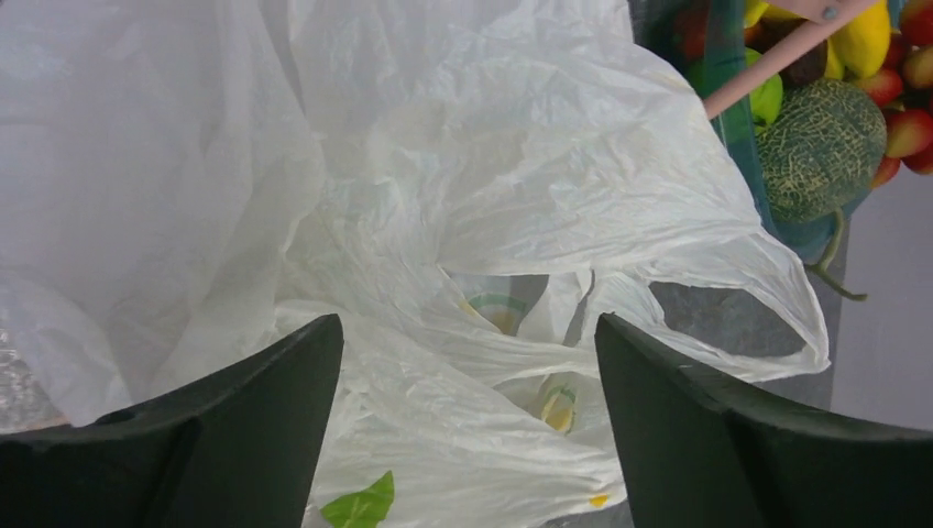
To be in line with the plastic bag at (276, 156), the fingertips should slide 62 millimeters to the left.
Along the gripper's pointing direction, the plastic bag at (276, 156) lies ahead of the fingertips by 45 millimeters.
